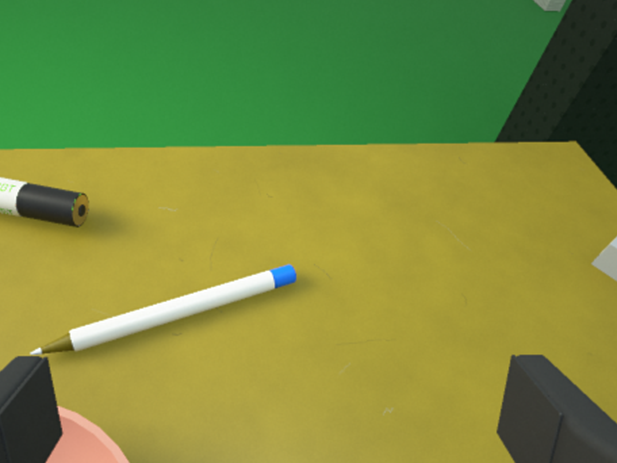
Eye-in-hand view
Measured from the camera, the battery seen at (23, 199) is 26 cm away.
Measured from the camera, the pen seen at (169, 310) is 24 cm away.
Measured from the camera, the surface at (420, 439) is 23 cm away.
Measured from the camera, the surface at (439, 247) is 31 cm away.
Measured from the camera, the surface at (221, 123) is 139 cm away.
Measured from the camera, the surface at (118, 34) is 166 cm away.
